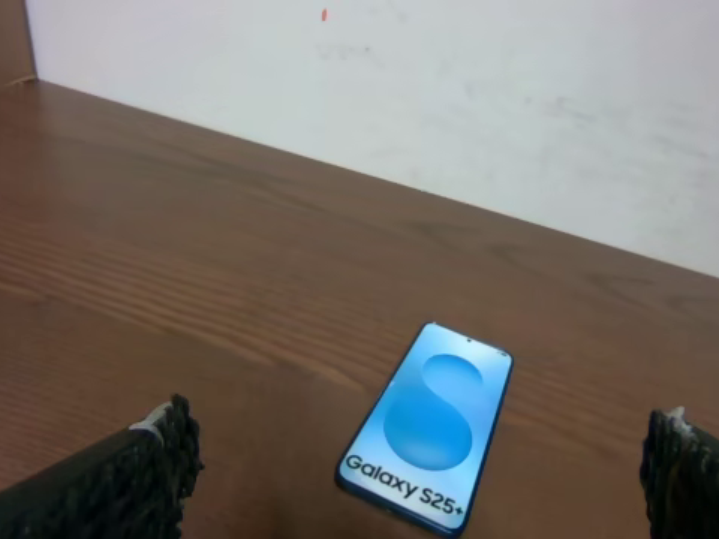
### I want to touch the phone @ (x=415, y=455). How should I move, in my own frame? In inches, please.
left 0.2; down 5.7; forward 5.2

